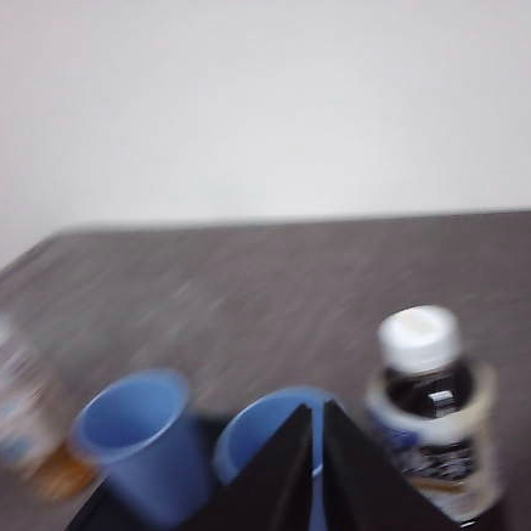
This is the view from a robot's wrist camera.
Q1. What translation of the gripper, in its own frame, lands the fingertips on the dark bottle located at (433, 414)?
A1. 2.1 in right, 2.8 in down, 4.2 in forward

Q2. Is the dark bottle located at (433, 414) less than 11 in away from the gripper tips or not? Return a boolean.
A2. true

